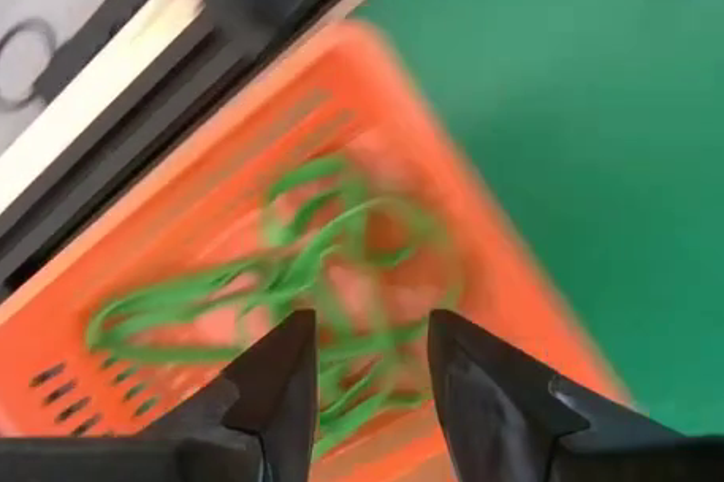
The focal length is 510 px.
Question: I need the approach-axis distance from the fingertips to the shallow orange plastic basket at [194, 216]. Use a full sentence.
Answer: The shallow orange plastic basket at [194, 216] lies ahead of the gripper tips, along the gripper axis, by 0.054 metres.

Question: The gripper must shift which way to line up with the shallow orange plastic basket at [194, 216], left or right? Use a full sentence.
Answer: The side of the gripper that the shallow orange plastic basket at [194, 216] is on is the left.

